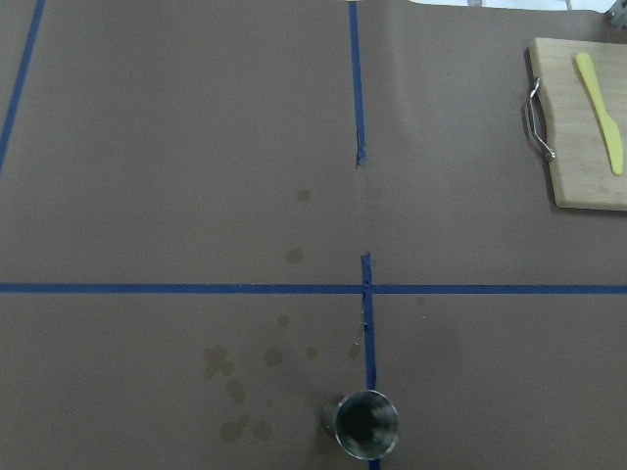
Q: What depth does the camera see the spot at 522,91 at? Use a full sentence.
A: From the viewpoint of this photo, the spot at 522,91 is 58.8 cm away.
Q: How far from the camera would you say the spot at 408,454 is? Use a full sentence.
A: The estimated depth of the spot at 408,454 from the camera is 43.3 cm.
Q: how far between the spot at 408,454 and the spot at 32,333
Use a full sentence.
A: The actual distance between the spot at 408,454 and the spot at 32,333 is close to 38.1 cm.
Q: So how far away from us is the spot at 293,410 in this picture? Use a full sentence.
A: In camera coordinates, the spot at 293,410 has a depth of 43.8 cm.
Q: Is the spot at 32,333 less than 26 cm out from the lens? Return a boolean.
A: false
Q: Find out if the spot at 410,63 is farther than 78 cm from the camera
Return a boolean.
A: false
